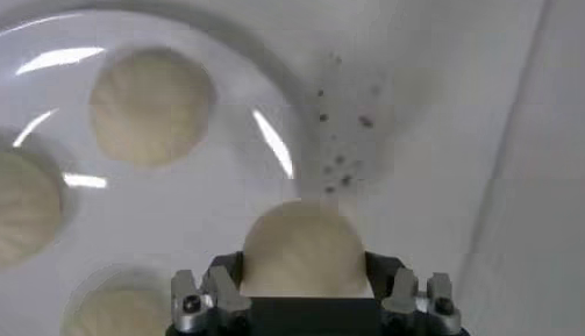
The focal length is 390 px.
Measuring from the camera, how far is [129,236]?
11.70 inches

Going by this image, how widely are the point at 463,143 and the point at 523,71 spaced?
0.328 feet

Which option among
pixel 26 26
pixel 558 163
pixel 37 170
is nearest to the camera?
pixel 26 26

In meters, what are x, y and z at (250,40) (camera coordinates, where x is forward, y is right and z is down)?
(0.313, -0.034, -0.103)

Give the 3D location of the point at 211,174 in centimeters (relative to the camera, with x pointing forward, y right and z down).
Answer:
(30.7, -6.5, 0.6)

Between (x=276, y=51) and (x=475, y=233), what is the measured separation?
27.3 cm

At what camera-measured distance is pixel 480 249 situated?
396 mm

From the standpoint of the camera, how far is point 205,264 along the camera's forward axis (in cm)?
31.4

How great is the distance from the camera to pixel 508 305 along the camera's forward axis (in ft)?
1.295

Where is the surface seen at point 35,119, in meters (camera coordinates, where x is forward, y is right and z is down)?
(0.267, -0.181, -0.034)

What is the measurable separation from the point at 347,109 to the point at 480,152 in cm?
15.9

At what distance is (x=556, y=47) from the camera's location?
15.30 inches

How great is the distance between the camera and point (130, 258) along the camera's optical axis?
299 mm

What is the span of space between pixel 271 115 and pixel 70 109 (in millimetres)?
146

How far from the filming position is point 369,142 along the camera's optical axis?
1.149 ft

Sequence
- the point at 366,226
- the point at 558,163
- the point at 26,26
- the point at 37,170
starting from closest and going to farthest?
1. the point at 26,26
2. the point at 37,170
3. the point at 366,226
4. the point at 558,163

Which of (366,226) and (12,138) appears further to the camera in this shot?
(366,226)

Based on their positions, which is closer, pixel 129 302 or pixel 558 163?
pixel 129 302

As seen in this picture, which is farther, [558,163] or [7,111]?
[558,163]

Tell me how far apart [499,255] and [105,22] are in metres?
0.407

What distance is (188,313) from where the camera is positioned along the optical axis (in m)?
0.142

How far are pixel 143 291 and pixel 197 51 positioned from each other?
0.625ft

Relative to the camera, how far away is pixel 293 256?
217 millimetres
